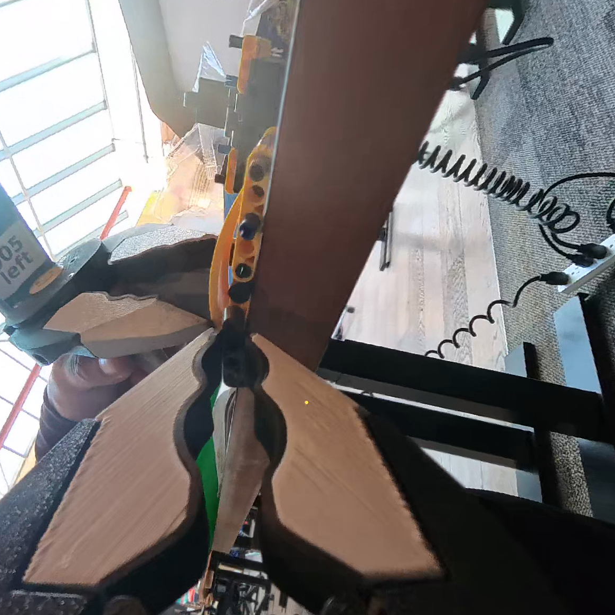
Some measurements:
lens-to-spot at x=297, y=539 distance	2.5 inches
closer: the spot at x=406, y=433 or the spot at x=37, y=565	the spot at x=37, y=565
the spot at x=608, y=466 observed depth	32.4 inches
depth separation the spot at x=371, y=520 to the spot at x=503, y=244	56.0 inches
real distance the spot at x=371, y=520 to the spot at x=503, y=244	60.8 inches
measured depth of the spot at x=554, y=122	56.0 inches
